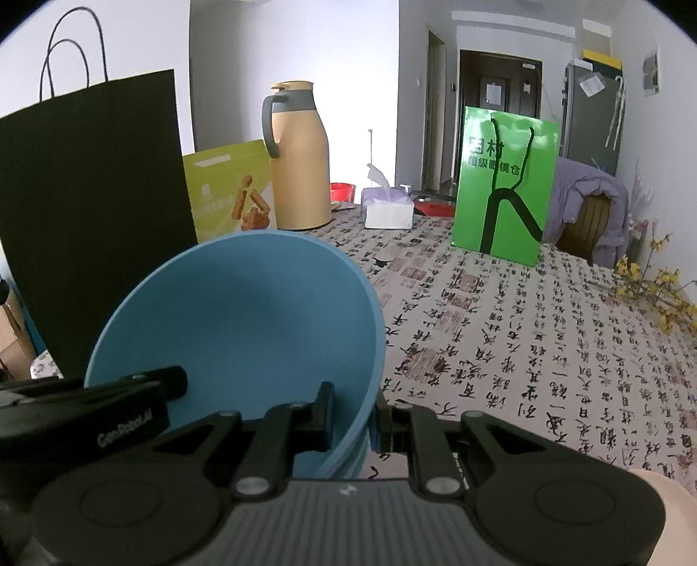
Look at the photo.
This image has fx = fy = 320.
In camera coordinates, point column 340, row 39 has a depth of 225.9 cm.
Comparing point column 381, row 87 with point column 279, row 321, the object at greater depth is point column 381, row 87.
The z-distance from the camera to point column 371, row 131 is 270.4 cm.
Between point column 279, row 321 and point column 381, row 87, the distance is 305.3 cm.
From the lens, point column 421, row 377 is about 33.8 cm away.
